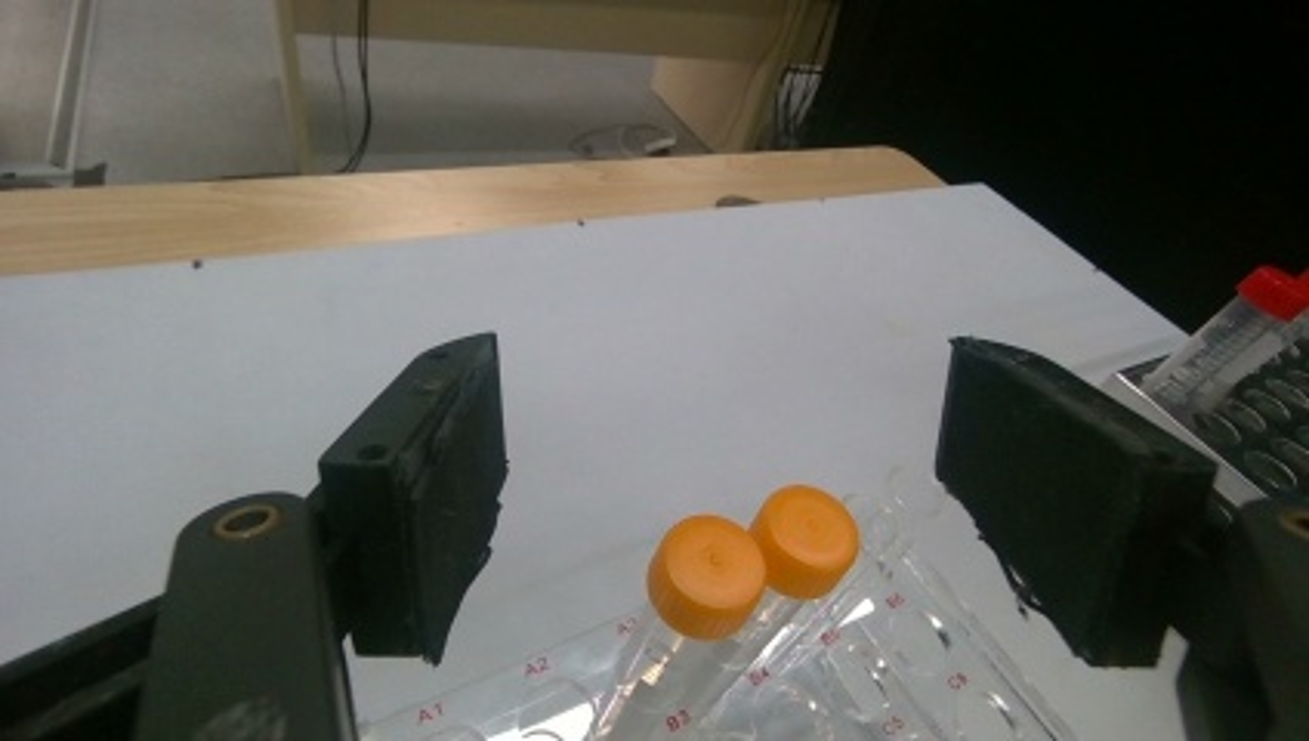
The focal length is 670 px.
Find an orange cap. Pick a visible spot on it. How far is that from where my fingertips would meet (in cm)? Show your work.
Where the fingertips would meet: pixel (713, 382), depth ≈ 11.2 cm
Orange cap: pixel (705, 575), depth ≈ 12.1 cm
Forward = object depth - fingertip depth = 12.1 - 11.2 = 0.9 cm
Right of the fingertips ≈ -0.1 cm
Down from the fingertips ≈ 3.5 cm
Total distance = √(forward² + right² + down²) = √(0.9² + (-0.1)² + 3.5²) = 3.6 cm
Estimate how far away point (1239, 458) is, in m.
0.266
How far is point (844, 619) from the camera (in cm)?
26.1
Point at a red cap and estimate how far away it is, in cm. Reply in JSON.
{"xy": [1270, 288], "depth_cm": 25.1}
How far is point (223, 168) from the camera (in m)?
1.518
